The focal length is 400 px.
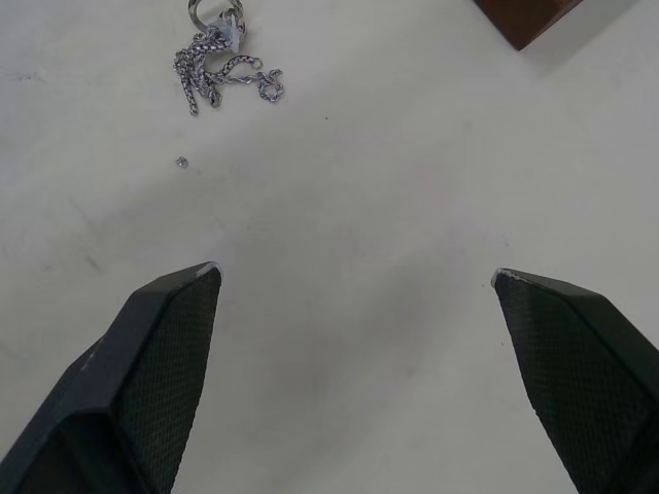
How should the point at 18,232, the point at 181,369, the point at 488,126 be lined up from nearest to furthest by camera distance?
1. the point at 181,369
2. the point at 18,232
3. the point at 488,126

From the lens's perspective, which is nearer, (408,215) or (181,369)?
(181,369)

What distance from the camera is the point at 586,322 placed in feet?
0.23

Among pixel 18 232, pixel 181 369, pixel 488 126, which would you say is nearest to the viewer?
pixel 181 369

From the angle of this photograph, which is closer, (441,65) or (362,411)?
(362,411)

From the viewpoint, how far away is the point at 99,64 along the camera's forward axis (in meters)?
0.15

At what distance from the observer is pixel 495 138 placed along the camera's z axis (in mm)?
164

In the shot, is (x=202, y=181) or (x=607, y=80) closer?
(x=202, y=181)

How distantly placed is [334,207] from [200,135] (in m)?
0.06

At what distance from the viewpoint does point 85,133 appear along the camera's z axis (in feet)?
0.48

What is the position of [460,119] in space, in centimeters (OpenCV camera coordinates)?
(5.3, -5.0, 16.3)

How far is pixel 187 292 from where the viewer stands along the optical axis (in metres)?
0.08

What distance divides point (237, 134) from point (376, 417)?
0.12 m

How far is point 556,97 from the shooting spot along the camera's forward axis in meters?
0.17

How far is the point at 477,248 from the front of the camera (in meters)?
0.15

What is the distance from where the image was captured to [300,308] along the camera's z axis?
0.15 meters

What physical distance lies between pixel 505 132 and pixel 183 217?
132mm

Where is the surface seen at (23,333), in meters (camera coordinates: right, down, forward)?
(-0.105, 0.031, 0.137)

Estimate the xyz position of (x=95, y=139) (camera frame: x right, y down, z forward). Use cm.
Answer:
(-8.6, -3.8, 14.7)

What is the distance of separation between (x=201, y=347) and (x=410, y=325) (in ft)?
0.27

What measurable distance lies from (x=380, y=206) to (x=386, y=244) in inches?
0.58

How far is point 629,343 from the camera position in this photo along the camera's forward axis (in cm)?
6.5
